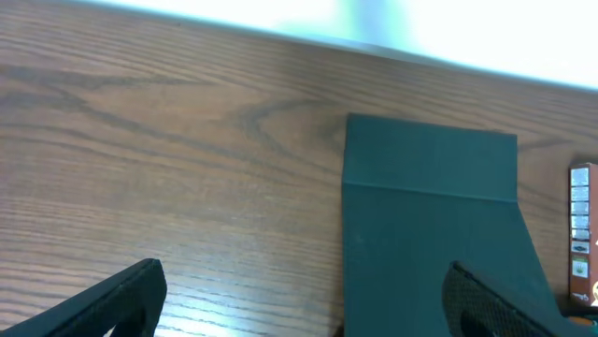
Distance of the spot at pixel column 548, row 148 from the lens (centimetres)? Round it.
36 cm
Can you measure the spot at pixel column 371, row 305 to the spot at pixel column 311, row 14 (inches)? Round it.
12 in
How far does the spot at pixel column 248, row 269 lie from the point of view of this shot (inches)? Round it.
12 in
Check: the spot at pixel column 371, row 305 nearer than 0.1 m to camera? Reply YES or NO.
NO
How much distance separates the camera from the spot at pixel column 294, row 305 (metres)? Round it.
0.30 m
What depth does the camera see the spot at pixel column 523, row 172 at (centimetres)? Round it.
35 cm
